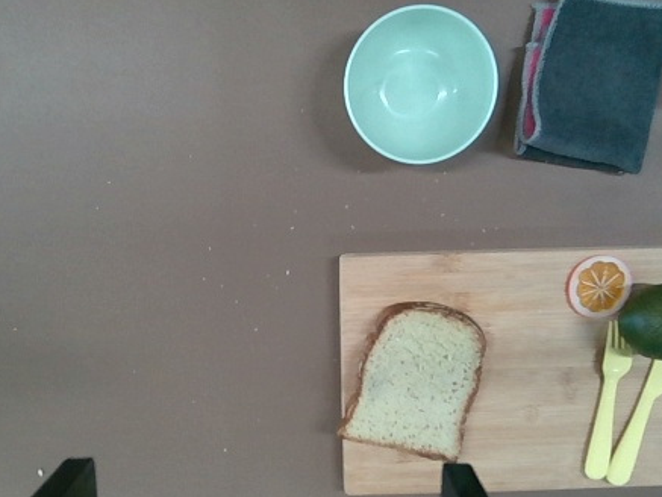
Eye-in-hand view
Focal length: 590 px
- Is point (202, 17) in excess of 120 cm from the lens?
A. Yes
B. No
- B. No
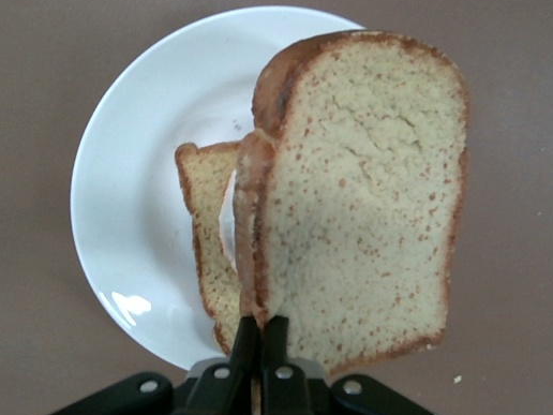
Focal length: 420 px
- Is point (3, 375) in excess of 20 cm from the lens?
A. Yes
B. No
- A. Yes
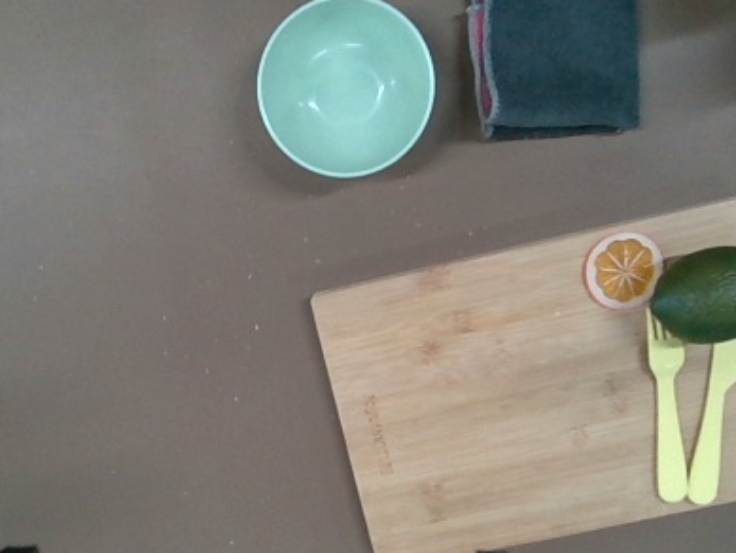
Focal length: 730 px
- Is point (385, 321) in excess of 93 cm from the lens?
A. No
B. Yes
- A. No
